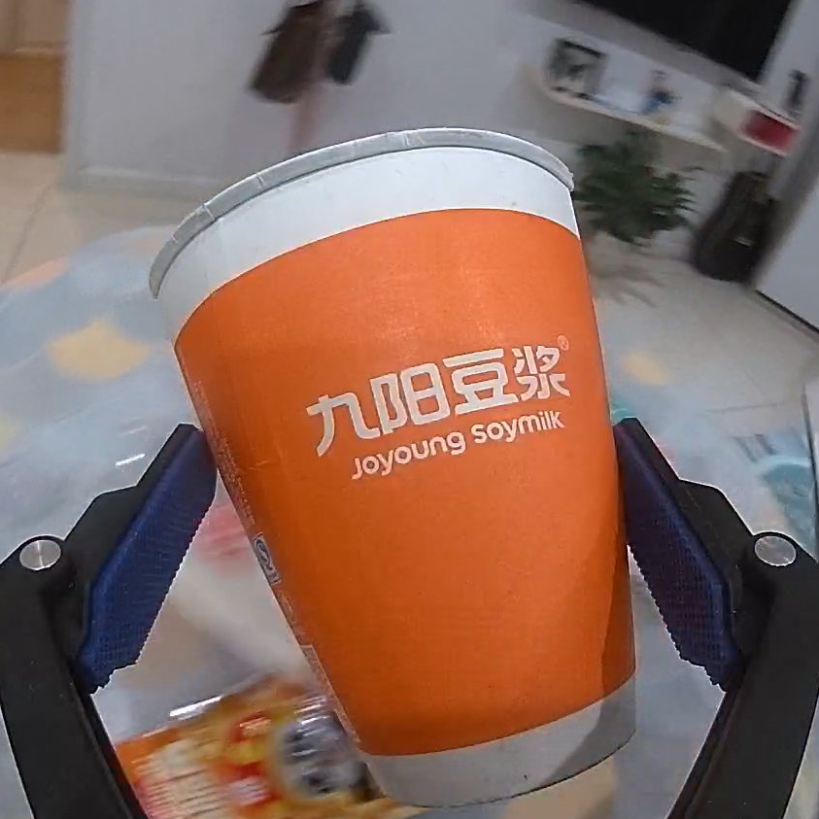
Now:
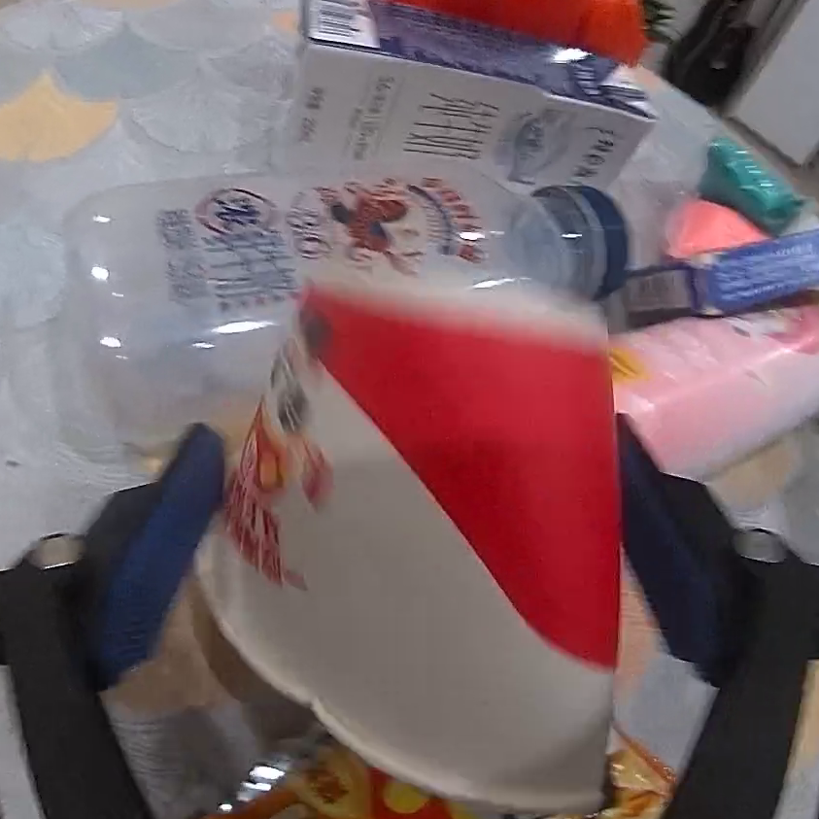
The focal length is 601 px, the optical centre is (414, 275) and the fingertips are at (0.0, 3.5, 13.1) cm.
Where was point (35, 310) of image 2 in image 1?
[93, 471]
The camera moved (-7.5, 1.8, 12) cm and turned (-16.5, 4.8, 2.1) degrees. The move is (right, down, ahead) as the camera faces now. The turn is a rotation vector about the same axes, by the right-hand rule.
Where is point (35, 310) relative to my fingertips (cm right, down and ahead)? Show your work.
Match in image 1: (93, 471)
Lens distortion: too large to triangulate
Depth by eye ≈ 14.0 cm
Right of the camera ≈ -10.3 cm
Down from the camera ≈ 0.9 cm
From the fingertips = (right, down, depth) - fingertips = (-10.3, 0.9, 14.0) - (0.0, 3.5, 13.1) = (-10.3, -2.6, 0.9) cm
Is that point where the fingertips would close? no
